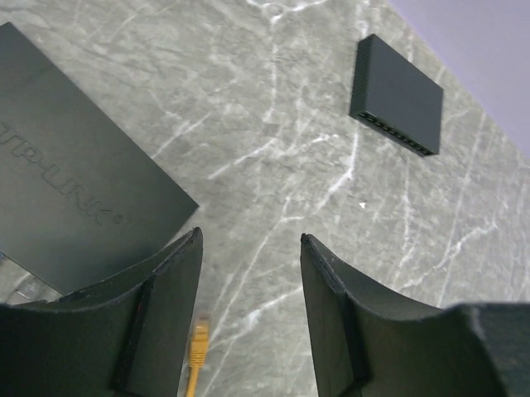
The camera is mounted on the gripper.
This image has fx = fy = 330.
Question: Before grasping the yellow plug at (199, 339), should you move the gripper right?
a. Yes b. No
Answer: b

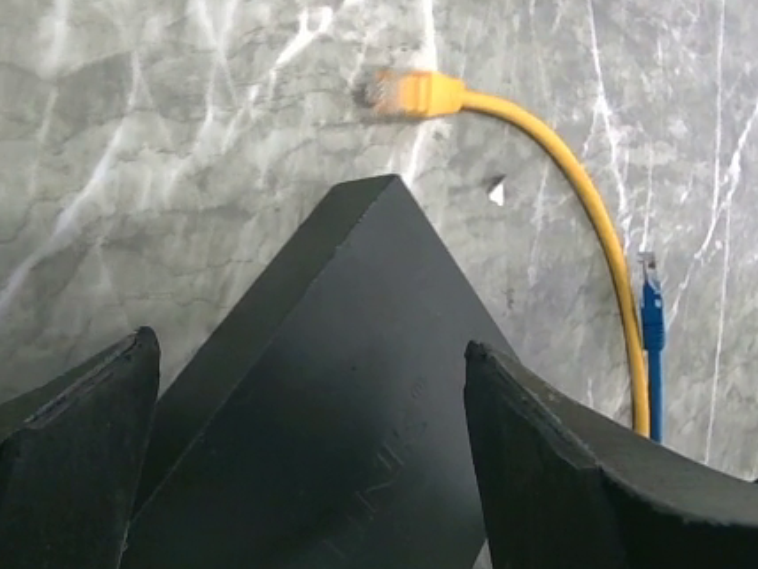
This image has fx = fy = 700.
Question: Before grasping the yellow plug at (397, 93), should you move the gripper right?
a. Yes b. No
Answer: a

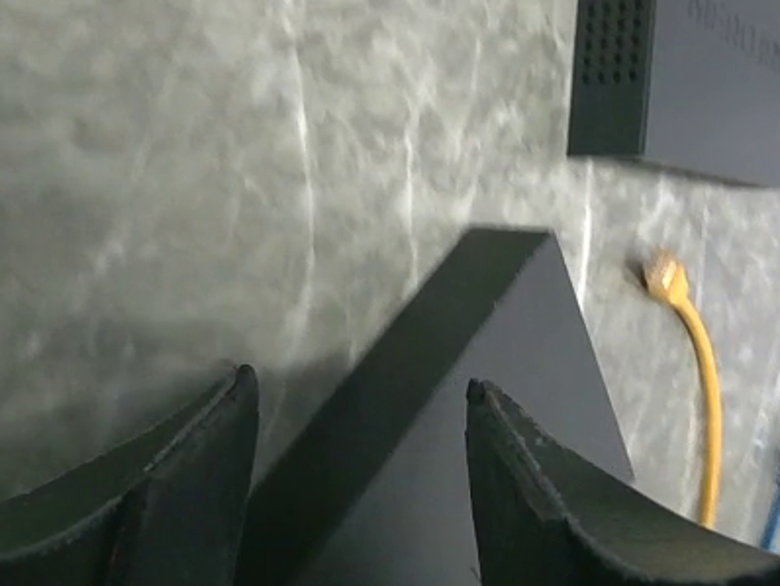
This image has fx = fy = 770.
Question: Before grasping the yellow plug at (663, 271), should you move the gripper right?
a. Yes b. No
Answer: a

